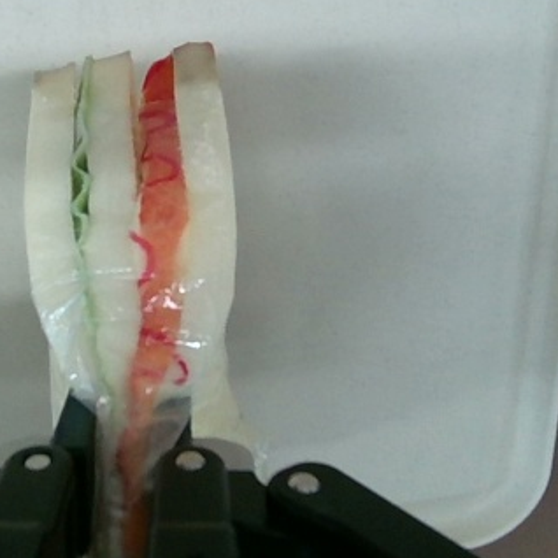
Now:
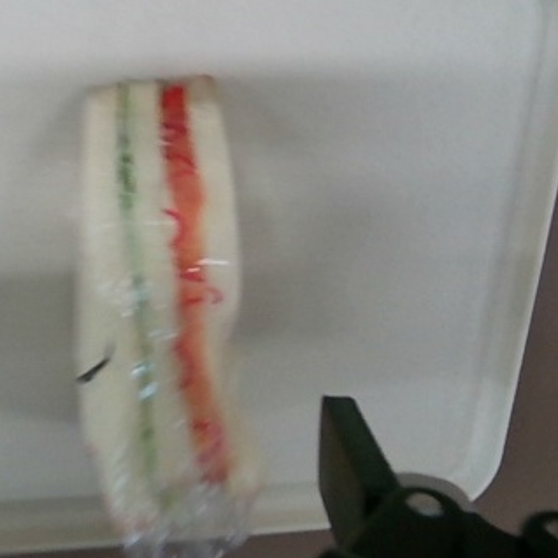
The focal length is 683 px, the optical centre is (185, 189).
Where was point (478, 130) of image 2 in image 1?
[496, 91]
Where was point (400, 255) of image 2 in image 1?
[415, 246]
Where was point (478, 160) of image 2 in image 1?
[498, 126]
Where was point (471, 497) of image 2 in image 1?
[519, 516]
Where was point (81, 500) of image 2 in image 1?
out of view
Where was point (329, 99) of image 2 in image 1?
[315, 67]
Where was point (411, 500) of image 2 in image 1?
on the gripper
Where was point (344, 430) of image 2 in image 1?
on the gripper
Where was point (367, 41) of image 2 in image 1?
out of view
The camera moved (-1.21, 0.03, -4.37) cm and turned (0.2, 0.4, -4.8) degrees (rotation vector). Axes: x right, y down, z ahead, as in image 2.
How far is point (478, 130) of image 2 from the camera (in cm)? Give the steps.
Same point in image 1: (496, 91)
Lens distortion: small
Corrected for the turn = (496, 91) rotated by (-0.2, -0.4, 4.8) degrees = (497, 120)
Disparity in x = 497 - 478 = 19 px
Pixels from centre = 497 - 185 = 312 px
Depth = (focal length · move right - pixels from centre · move ahead) / disparity = (683 · (-1.21) - 312 · (-4.37)) / 19 = (-826.43 - (-1363.44)) / 19 = 537.01 / 19 = 28.3 cm
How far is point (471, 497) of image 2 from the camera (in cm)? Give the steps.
Same point in image 1: (519, 516)
Lens distortion: small
Corrected for the turn = (519, 516) rotated by (-0.2, -0.4, 4.8) degrees = (485, 544)
Disparity in y = 544 - 497 = 47 px
Pixels from centre = 544 - 189 = 355 px
Depth = (focal length · move down - pixels from centre · move ahead) / disparity = (683 · 0.03 - 355 · (-4.37)) / 47 = (20.49 - (-1551.35)) / 47 = 1571.84 / 47 = 33.4 cm
